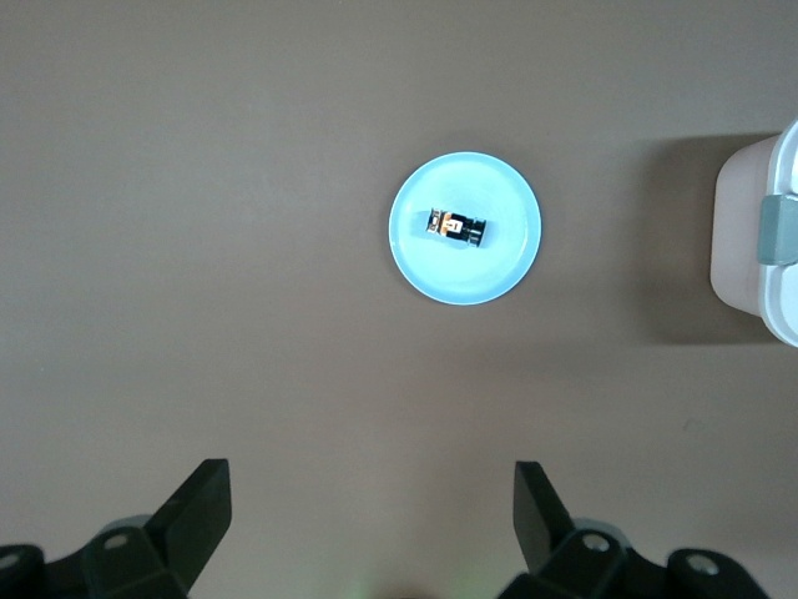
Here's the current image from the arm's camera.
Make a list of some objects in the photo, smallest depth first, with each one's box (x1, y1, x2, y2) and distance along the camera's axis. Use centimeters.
white plastic container: [711, 121, 798, 347]; 49.1 cm
light blue plate: [389, 152, 541, 306]; 59.6 cm

